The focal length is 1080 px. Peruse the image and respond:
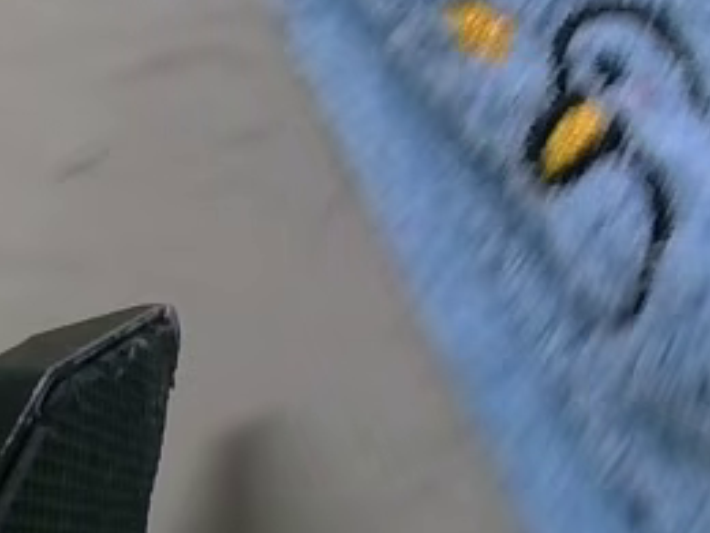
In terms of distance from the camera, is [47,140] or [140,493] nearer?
[140,493]

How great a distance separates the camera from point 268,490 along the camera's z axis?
0.374 feet

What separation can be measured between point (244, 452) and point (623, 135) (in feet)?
0.168

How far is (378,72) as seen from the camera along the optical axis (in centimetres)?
11.9

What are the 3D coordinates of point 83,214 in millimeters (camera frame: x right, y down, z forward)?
(-31, -6, 126)

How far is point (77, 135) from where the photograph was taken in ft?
0.428

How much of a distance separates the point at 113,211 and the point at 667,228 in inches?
2.46

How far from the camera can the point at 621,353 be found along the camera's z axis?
10.0cm

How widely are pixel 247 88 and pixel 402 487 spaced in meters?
0.052

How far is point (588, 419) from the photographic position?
0.335 feet

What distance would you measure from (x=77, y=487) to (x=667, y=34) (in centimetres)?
7.0

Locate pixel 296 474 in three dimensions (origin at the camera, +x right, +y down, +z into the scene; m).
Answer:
(-0.006, 0.022, 0.115)

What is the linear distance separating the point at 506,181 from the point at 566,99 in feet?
0.033

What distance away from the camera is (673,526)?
0.318 feet

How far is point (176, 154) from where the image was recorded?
130 mm

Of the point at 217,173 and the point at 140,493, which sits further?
the point at 217,173

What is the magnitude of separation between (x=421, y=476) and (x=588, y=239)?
0.031m

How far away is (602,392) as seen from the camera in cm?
10.1

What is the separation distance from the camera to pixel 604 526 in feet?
0.334

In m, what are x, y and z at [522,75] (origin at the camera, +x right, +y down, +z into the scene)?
(0.017, -0.019, 0.107)
